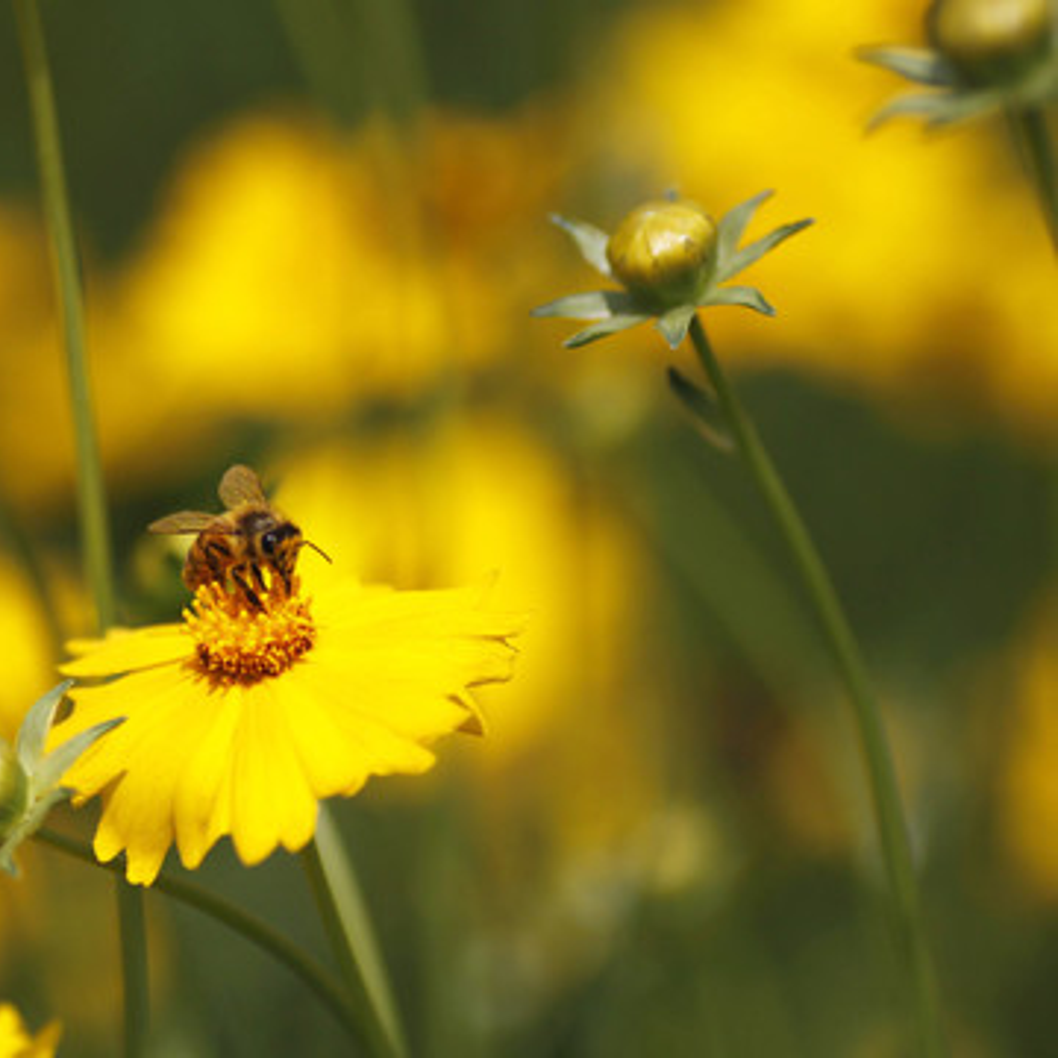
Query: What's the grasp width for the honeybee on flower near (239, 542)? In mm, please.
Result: 10 mm
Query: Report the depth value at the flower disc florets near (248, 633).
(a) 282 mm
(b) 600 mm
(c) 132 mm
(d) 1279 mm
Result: (a) 282 mm
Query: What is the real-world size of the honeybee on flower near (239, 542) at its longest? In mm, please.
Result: 16 mm
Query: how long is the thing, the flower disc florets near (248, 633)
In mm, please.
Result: 11 mm
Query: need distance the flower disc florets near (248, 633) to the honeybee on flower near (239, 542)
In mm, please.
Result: 11 mm
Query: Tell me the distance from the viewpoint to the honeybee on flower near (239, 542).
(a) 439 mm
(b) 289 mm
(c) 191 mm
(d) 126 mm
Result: (b) 289 mm
